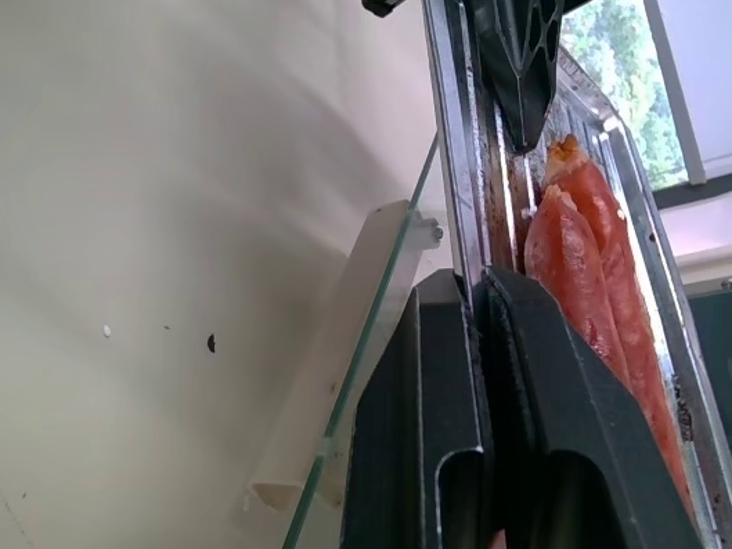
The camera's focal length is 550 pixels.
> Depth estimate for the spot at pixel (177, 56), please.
0.211m
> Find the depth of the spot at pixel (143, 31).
0.200m
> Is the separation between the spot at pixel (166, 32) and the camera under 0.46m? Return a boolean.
True
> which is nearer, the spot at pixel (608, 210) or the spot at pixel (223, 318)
The spot at pixel (608, 210)
